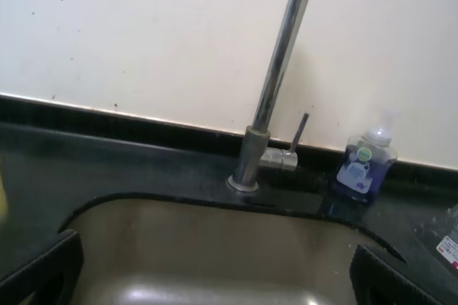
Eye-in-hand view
Distance from the jaw tips to the faucet at (273, 94) along the approach axis? Roughly is fine. 287 mm
Distance from the jaw tips to the soap bottle at (362, 161) along the approach axis? Roughly is fine. 309 mm
What's the horizontal offset of the faucet at (273, 94) from the tool tip in this view? Roughly is fine. 69 mm to the right
Left or right: which way must the jaws travel to line up with the soap bottle at (362, 161)? Right
